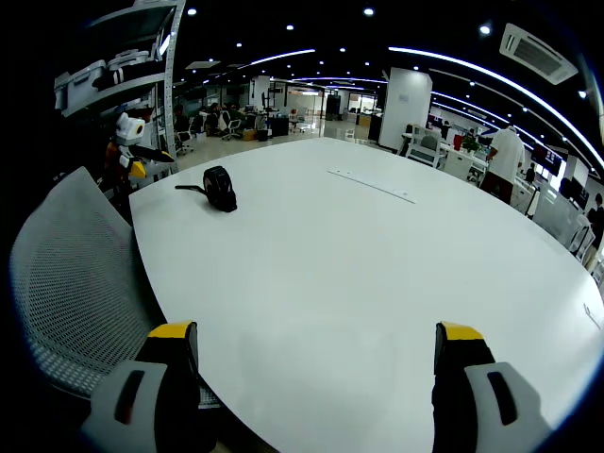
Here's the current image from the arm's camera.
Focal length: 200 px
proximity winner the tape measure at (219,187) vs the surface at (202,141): The tape measure at (219,187)
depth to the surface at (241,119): 438cm
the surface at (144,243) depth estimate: 31cm
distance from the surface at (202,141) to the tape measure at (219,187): 555cm
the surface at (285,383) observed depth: 16cm
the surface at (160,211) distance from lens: 41cm
